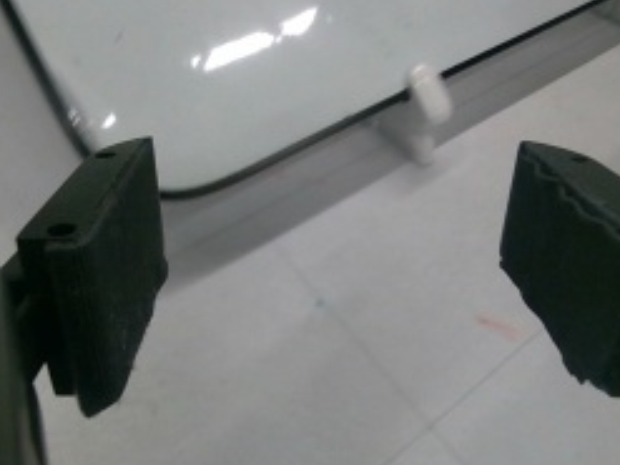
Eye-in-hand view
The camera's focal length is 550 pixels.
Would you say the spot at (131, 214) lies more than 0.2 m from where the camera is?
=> no
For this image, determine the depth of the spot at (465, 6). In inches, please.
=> Its depth is about 8 in.
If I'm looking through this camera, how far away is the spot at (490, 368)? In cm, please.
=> Roughly 17 cm.
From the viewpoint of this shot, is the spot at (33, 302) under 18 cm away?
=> yes
